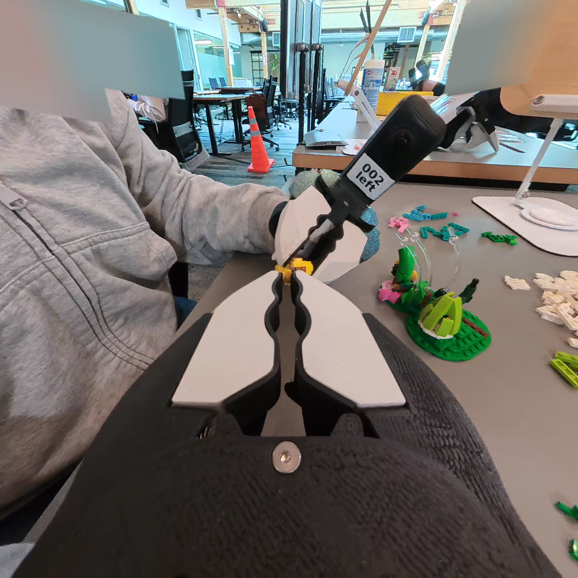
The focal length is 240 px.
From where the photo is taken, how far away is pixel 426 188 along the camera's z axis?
561mm

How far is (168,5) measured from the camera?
193.71 inches

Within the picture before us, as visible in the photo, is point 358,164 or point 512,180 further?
point 512,180

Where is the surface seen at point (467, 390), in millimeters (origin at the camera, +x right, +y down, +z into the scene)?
(142, 81, 193)

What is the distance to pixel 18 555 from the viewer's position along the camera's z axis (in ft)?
0.400

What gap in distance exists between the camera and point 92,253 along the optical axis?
0.702 feet

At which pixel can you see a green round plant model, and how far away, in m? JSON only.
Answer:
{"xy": [438, 325], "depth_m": 0.209}

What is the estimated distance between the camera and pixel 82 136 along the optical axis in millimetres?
233

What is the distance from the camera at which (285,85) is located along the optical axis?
2.890 ft

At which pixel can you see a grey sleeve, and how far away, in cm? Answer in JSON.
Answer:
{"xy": [187, 212], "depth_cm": 34.2}

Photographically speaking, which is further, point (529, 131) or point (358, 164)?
point (529, 131)

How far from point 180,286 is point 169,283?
0.024 metres

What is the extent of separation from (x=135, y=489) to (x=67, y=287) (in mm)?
210

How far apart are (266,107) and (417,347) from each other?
14.833 feet

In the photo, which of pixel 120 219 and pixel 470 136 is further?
pixel 470 136

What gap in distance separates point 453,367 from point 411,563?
21.3cm

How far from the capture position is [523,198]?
490mm

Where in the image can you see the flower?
(302, 265)

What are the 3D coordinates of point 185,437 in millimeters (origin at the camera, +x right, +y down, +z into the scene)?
(-24, 35, 57)

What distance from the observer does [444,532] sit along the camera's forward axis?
0.040 metres
